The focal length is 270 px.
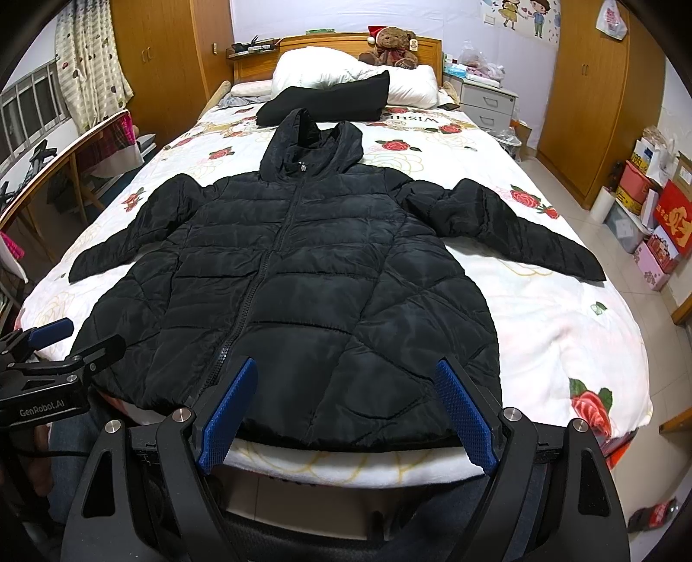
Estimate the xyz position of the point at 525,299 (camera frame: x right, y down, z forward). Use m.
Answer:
(0.249, 0.012, 0.305)

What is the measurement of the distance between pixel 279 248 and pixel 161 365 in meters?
0.22

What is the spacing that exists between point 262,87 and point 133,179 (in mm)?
956

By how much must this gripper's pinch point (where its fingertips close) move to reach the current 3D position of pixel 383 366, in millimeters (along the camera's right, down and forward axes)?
(29, 22, 68)

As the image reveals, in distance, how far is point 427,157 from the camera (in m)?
0.66

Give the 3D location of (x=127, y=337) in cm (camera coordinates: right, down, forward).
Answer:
(-25.3, 5.5, 23.1)

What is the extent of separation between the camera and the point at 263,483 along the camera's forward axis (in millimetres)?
508

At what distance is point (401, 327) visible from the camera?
22.7 cm

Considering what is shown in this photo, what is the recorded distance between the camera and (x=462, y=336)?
0.22 meters

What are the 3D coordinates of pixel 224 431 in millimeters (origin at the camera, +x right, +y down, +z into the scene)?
(-41, 48, 75)

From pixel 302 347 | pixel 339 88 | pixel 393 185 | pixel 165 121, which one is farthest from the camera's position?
pixel 165 121

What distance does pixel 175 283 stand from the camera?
31.0 centimetres

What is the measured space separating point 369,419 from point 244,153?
2.765 feet

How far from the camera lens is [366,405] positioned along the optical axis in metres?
0.17

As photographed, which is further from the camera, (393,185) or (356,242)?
(393,185)

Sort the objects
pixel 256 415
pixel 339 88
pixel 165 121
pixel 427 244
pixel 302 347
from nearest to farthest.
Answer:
1. pixel 256 415
2. pixel 302 347
3. pixel 427 244
4. pixel 339 88
5. pixel 165 121

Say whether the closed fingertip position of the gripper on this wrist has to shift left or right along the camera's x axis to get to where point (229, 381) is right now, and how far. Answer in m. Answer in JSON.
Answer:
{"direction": "left", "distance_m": 0.045}

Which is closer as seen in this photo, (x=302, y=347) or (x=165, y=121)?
(x=302, y=347)

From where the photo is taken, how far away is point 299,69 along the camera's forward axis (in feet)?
3.25

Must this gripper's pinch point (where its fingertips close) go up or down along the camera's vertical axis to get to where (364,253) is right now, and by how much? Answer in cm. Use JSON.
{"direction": "up", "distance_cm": 8.2}

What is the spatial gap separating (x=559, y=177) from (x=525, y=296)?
203.0 centimetres

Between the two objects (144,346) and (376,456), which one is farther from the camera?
(144,346)

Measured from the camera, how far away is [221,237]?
38.2 cm

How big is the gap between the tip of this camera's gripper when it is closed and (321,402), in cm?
7.3

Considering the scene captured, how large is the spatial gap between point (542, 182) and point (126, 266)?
2.26 metres

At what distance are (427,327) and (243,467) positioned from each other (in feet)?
0.70

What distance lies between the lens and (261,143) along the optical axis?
77.4 cm
